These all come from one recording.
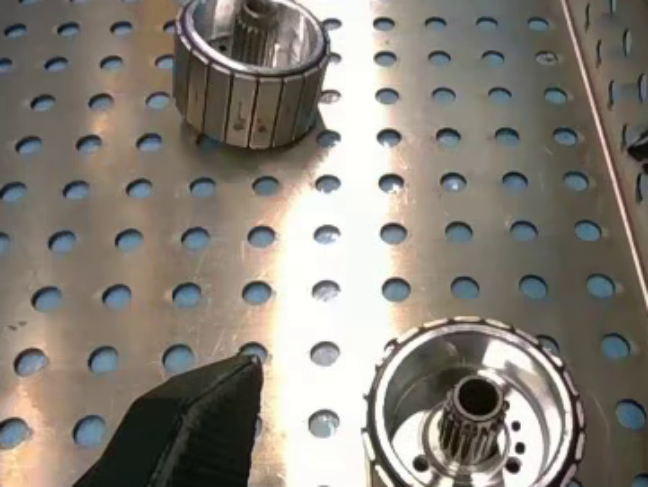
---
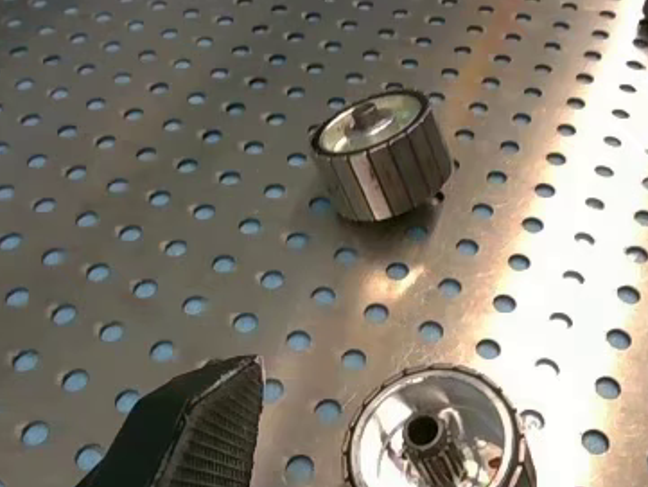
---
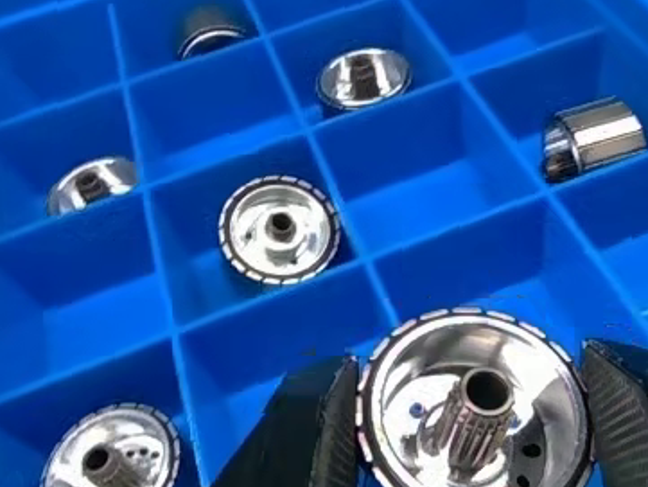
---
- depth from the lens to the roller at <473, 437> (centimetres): 9.8
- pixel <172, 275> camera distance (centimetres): 20.3
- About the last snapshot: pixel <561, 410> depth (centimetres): 10.5
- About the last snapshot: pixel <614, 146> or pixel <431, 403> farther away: pixel <614, 146>
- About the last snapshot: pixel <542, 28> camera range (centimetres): 26.8
